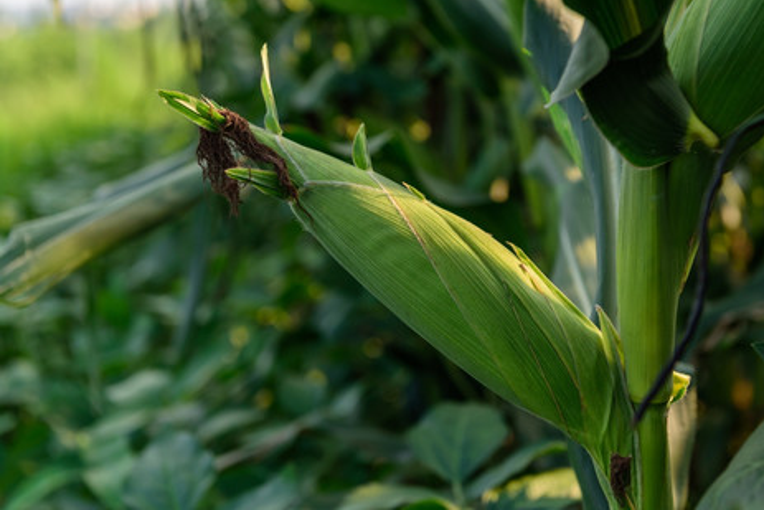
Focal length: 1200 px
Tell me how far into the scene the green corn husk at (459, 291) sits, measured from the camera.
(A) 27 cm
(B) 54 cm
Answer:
(B)
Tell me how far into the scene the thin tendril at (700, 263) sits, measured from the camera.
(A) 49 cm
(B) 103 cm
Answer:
(A)
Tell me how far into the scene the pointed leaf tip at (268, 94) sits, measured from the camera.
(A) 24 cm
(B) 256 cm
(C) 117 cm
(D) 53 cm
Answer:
(D)
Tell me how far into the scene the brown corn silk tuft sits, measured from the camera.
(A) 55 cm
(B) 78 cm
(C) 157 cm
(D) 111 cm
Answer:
(A)
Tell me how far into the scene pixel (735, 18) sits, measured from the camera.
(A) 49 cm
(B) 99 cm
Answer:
(A)
